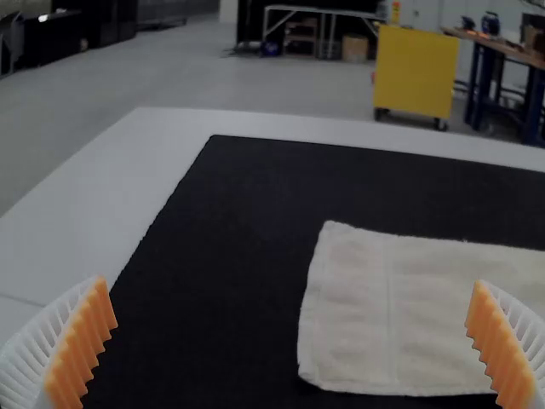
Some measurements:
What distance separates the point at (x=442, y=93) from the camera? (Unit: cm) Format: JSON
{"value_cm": 331.1}
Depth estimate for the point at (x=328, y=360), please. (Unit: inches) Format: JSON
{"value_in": 14.6}
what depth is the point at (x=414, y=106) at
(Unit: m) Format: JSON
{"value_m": 3.384}
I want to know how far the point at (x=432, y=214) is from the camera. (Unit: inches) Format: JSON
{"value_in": 25.2}
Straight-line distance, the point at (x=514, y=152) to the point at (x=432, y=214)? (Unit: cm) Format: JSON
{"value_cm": 48.3}
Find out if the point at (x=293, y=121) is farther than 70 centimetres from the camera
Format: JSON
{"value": true}
